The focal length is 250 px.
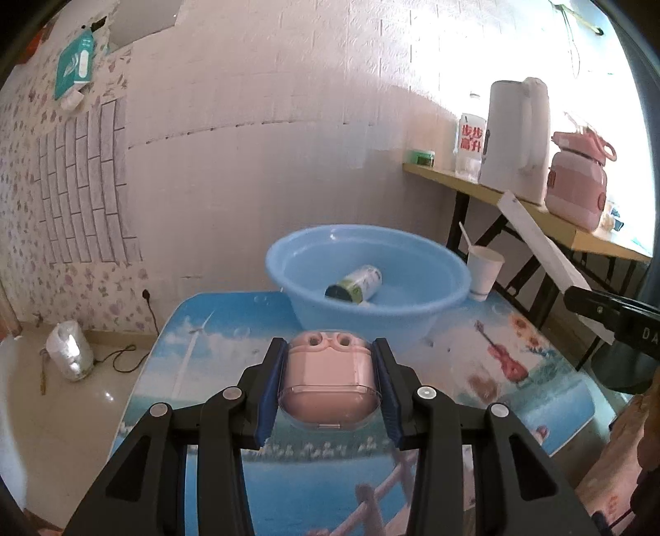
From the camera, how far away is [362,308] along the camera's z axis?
203mm

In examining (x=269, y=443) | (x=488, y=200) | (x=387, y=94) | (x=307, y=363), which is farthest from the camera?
(x=387, y=94)

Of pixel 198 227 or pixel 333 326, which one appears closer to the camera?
pixel 333 326

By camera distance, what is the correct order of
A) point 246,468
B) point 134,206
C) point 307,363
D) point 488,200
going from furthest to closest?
point 134,206 > point 488,200 > point 246,468 > point 307,363

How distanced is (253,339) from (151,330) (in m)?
0.879

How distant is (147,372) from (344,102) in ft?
2.431

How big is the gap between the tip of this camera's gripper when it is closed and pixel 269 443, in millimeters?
129

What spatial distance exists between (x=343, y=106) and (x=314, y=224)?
364 millimetres

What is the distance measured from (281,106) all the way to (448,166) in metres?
0.544

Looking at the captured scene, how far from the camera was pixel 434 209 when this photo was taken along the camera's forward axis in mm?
769

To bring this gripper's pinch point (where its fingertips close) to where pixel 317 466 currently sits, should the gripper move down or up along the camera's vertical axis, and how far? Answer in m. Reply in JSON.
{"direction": "down", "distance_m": 0.117}

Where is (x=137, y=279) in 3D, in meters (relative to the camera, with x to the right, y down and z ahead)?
(-0.717, 0.001, 0.752)

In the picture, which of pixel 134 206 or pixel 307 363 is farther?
pixel 134 206

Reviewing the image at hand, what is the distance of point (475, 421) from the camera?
0.207 ft

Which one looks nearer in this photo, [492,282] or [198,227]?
[492,282]

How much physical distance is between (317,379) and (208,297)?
350 millimetres

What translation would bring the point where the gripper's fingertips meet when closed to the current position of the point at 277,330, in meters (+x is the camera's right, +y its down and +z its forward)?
(-0.067, 0.031, 0.189)

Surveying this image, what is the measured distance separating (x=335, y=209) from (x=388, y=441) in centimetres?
65.3

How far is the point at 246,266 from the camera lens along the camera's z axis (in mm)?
789

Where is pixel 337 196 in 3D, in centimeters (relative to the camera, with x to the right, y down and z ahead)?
(2.2, -24.3, 71.7)

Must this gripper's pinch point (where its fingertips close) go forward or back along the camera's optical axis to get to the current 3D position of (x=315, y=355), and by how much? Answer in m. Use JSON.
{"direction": "back", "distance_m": 0.033}

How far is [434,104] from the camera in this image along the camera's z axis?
0.595 m

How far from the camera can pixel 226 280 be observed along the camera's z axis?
803mm

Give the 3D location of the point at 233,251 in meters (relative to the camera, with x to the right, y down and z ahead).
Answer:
(-0.302, -0.089, 0.757)

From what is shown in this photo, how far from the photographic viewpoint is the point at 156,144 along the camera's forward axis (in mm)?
548

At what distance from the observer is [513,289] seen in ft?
1.606

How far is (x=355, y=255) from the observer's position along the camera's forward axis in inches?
16.34
